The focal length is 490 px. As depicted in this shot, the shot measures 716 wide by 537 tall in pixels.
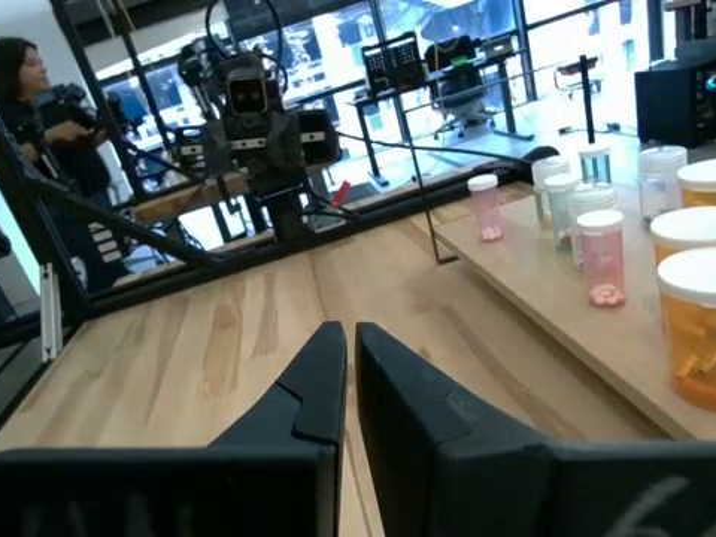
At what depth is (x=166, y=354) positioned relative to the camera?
55.5 cm

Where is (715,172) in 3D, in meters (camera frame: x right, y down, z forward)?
(0.228, -0.062, 0.328)

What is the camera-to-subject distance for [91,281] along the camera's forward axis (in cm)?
79.5

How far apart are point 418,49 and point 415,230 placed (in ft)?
10.13

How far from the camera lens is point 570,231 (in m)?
0.42

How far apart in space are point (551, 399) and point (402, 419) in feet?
0.97

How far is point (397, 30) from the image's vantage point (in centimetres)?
338.8

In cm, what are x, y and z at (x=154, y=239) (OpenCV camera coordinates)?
(-32.5, -4.6, 73.9)

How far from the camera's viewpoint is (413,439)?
6.5cm

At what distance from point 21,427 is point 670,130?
12.347ft

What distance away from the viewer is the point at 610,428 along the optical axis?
0.30 meters

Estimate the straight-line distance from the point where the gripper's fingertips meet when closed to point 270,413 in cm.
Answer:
4.7

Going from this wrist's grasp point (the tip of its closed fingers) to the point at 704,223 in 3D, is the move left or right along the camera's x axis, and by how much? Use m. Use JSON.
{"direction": "right", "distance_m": 0.186}

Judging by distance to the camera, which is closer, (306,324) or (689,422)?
(689,422)

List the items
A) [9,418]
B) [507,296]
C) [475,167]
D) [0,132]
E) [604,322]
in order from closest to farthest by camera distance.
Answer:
1. [604,322]
2. [507,296]
3. [9,418]
4. [0,132]
5. [475,167]

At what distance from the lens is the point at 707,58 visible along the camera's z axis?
308.1cm

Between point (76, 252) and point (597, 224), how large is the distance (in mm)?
775

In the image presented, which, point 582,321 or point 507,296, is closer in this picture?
point 582,321

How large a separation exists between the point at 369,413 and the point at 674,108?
3789mm

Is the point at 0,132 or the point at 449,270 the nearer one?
the point at 449,270

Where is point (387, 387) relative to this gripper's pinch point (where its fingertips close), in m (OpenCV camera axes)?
(0.004, 0.000, -0.033)

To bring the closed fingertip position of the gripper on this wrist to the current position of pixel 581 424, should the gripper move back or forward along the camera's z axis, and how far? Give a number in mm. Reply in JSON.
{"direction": "forward", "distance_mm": 196}

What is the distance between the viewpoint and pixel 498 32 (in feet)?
11.47

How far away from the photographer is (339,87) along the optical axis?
3450 millimetres

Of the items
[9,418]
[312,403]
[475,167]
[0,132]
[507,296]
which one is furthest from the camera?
[475,167]

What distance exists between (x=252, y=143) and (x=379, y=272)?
218 millimetres

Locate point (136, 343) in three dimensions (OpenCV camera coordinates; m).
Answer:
(-0.294, 0.100, 0.612)
